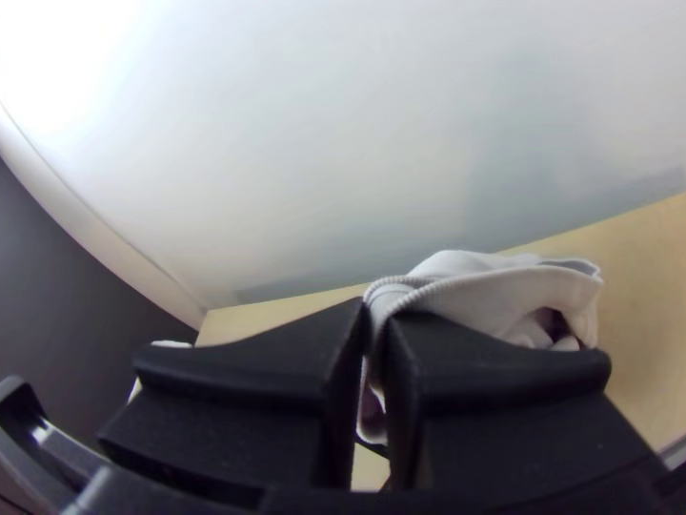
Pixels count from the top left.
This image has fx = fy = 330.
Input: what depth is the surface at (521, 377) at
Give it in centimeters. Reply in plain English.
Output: The camera is 3.7 centimeters from the surface at (521, 377).
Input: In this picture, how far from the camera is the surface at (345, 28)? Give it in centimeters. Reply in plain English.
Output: I'd say 35.1 centimeters.
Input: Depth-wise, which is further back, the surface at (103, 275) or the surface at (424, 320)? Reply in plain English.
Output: The more distant is the surface at (103, 275).
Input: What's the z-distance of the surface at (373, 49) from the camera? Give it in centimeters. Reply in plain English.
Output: About 36.9 centimeters.
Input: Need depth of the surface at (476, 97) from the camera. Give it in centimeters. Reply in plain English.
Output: 39.2 centimeters or so.
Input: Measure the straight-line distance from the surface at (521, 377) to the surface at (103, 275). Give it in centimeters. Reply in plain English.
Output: approx 189.4 centimeters
